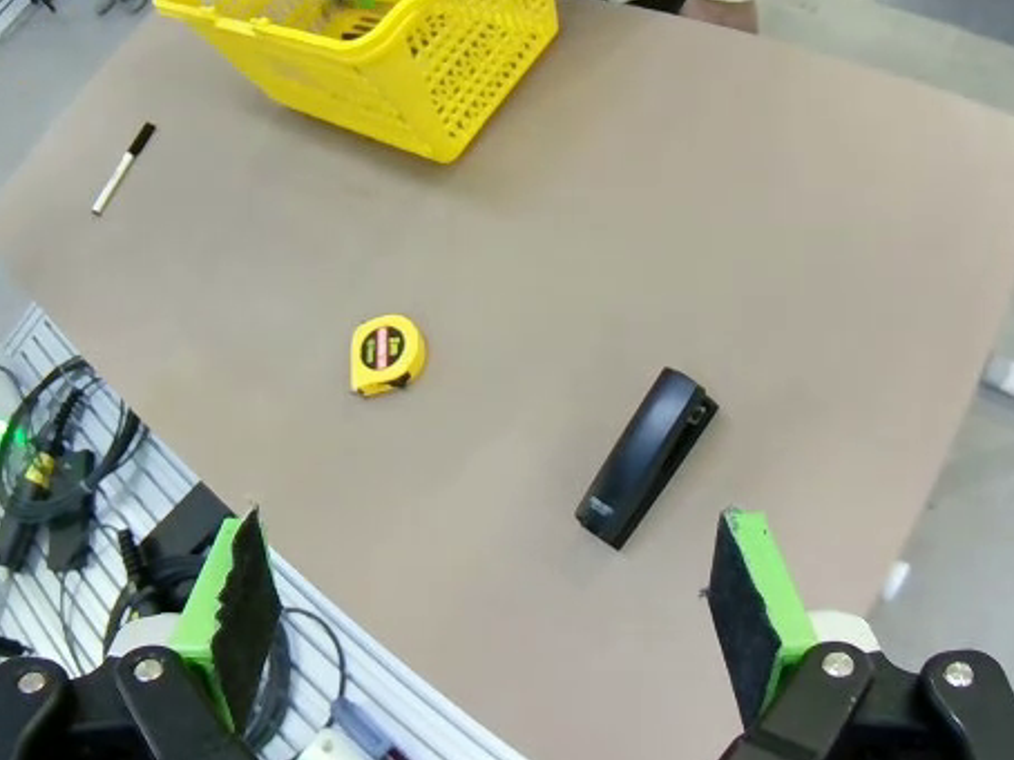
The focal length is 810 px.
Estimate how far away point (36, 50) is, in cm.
347.9
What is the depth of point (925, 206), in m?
0.55
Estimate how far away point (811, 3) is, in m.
1.92
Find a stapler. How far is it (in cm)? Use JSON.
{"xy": [677, 410], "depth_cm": 48.8}
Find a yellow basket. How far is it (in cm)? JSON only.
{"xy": [409, 70], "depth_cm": 61.1}
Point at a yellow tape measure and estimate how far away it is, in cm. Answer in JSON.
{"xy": [389, 354], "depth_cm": 62.8}
